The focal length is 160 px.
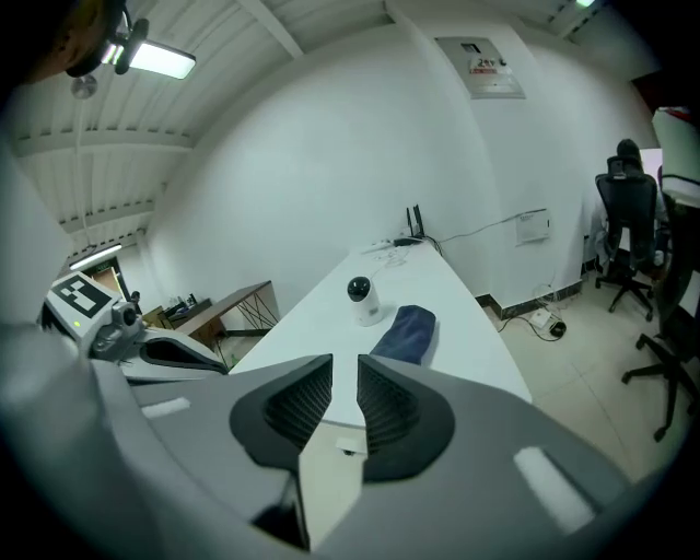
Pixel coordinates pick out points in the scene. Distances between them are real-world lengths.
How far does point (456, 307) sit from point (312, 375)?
342mm

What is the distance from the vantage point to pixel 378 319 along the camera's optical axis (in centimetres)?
37.8

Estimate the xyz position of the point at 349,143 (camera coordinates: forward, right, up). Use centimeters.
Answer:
(102.0, 0.4, 96.2)

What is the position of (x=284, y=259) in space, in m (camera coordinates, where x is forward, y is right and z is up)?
(1.508, -0.605, 0.153)

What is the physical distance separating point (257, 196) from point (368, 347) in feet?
5.243

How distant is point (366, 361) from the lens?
0.091 meters

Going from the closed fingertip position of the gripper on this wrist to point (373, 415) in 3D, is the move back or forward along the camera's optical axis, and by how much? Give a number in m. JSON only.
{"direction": "back", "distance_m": 0.025}

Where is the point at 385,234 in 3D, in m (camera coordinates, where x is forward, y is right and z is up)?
(1.213, 0.276, 0.312)

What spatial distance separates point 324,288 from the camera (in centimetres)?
75.4

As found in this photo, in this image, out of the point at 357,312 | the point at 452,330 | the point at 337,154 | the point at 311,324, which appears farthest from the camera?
the point at 337,154

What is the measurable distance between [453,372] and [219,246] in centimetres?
226.0

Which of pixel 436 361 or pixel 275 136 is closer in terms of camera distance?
pixel 436 361

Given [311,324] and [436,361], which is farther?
[311,324]

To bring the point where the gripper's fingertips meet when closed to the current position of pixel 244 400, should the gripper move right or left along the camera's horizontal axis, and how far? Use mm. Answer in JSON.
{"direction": "left", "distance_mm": 33}

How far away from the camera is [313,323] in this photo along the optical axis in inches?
18.96

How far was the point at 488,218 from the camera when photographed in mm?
908

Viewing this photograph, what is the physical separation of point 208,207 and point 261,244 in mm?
901

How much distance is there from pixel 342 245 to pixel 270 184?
84.0 cm

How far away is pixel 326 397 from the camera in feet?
0.314

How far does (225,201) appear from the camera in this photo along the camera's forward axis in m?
1.416

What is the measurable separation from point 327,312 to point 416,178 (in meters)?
1.066

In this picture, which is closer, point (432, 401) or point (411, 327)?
point (432, 401)

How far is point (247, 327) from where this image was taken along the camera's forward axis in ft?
6.713

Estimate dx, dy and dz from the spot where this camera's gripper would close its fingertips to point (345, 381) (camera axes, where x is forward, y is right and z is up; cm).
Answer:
(14.7, 0.1, -12.6)

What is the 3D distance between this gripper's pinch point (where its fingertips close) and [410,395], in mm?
60

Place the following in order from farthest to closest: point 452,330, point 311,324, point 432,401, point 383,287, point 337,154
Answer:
point 337,154 → point 383,287 → point 311,324 → point 452,330 → point 432,401

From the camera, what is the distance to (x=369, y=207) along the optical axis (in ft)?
3.833
